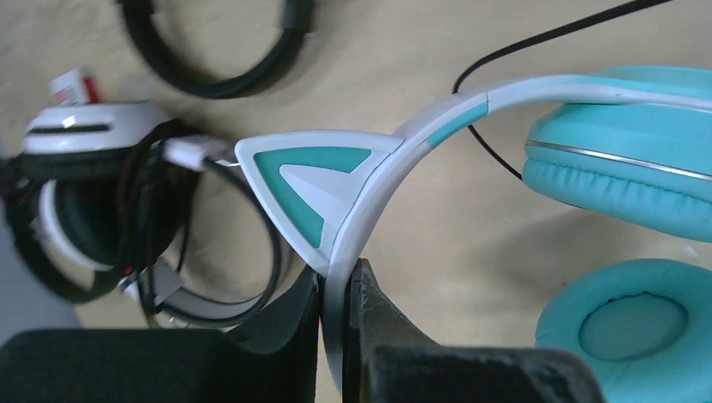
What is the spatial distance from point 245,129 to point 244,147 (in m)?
0.202

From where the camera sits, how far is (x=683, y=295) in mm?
157

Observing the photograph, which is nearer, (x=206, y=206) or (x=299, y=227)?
(x=299, y=227)

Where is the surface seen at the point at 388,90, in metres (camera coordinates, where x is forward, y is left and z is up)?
(0.261, -0.023, 0.078)

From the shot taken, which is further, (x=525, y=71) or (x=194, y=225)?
(x=194, y=225)

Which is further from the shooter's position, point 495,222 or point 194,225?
point 194,225

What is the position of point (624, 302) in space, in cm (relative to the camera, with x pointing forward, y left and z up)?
(17.7, -13.2, -4.9)

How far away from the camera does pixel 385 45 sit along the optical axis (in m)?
0.255

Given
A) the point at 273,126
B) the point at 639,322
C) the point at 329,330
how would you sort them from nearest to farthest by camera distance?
the point at 329,330
the point at 639,322
the point at 273,126

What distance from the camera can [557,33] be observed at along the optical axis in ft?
0.716

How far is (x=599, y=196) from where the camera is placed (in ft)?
0.405

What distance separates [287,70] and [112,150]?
13.4cm

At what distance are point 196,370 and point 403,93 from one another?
0.242 metres

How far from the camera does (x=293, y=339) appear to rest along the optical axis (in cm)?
7.5

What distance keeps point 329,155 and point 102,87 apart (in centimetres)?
34.3

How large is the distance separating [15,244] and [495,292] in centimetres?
51.2

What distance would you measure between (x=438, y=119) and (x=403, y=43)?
6.18 inches

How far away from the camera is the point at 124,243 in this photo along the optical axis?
274 mm

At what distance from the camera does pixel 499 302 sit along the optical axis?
0.262m

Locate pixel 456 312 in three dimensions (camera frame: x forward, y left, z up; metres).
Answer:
(0.274, -0.075, -0.083)

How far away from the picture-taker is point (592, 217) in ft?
0.758

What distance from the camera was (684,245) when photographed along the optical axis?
0.709ft

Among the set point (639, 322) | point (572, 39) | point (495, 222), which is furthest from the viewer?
point (495, 222)
